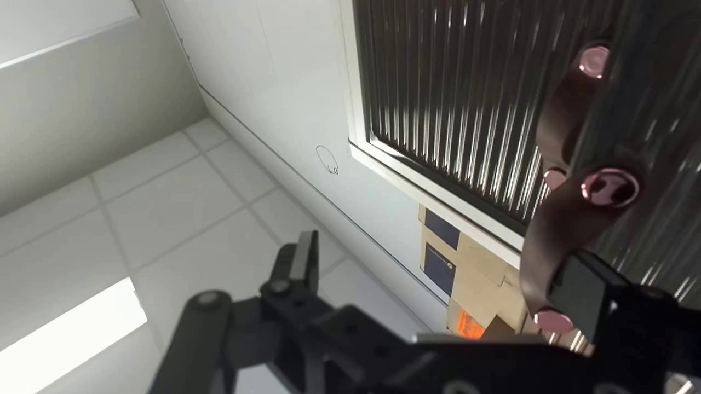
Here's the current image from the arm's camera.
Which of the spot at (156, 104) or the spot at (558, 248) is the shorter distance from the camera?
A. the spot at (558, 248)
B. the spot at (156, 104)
A
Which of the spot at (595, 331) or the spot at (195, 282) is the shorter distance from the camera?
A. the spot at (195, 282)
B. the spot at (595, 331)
B
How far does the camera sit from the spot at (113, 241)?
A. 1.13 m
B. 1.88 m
B
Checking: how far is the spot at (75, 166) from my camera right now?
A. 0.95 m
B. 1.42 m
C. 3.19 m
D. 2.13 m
D
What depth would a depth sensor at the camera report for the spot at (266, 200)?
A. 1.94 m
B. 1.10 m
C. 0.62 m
A
